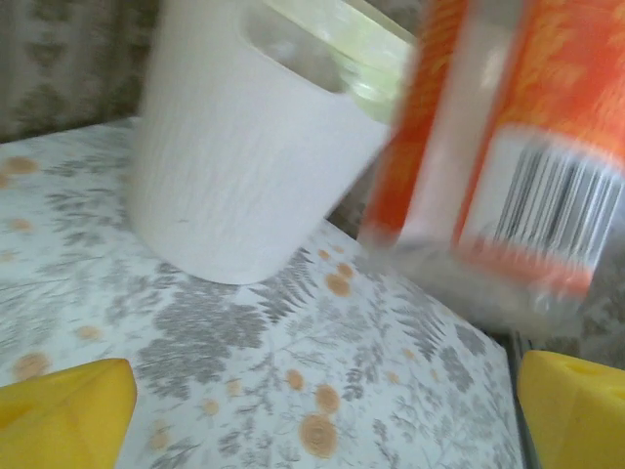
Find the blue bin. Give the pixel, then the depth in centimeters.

Blue bin not found

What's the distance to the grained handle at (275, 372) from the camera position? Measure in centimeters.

No grained handle visible

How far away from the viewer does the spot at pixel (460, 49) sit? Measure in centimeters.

12.2

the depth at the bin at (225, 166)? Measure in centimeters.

32.3

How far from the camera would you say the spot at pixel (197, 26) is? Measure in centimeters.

27.7

